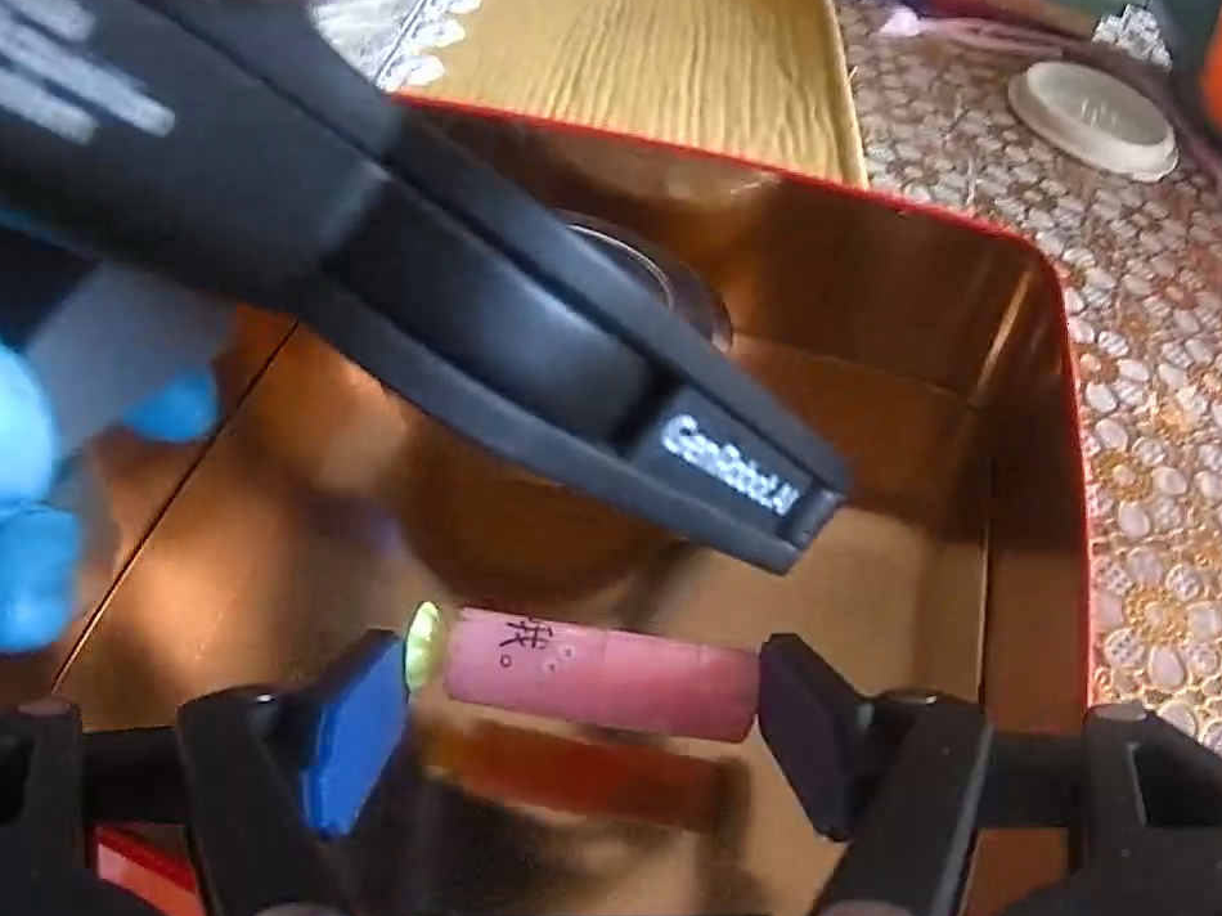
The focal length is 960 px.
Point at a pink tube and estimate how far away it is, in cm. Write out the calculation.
Position in the image: (582, 674)
Edges: (591, 723), (606, 631)
Size in pixels = √((606 − 591)² + (723 − 631)²) = 93 px
Physical size ≈ 1.4 cm
Distance from the camera = focal length × physical size / size in pixels = 960 × 1.4 / 93 = 14.5 cm
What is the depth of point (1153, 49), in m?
0.419
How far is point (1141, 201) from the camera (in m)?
0.336
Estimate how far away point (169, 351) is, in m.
0.101
